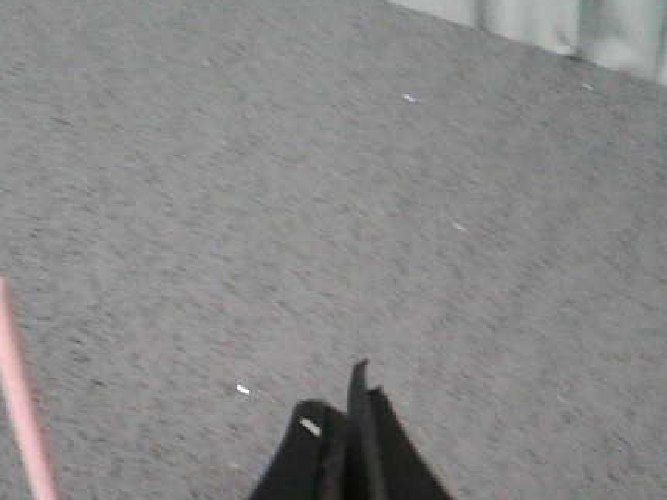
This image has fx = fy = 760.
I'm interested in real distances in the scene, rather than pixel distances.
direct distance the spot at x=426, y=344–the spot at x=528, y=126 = 7.9 inches
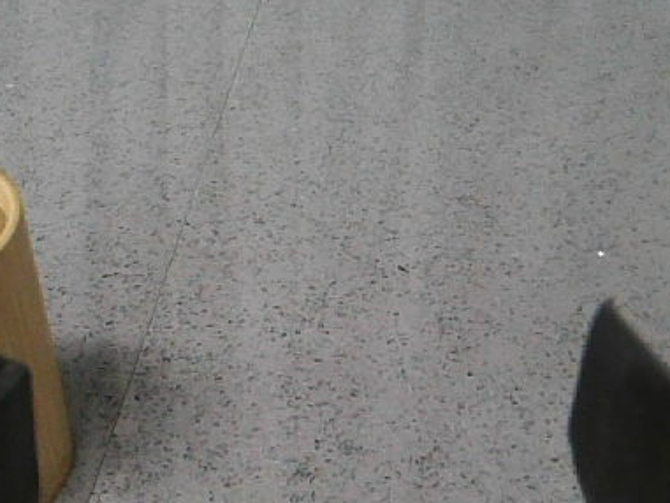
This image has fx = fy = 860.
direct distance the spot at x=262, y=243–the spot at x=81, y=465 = 6.2 inches
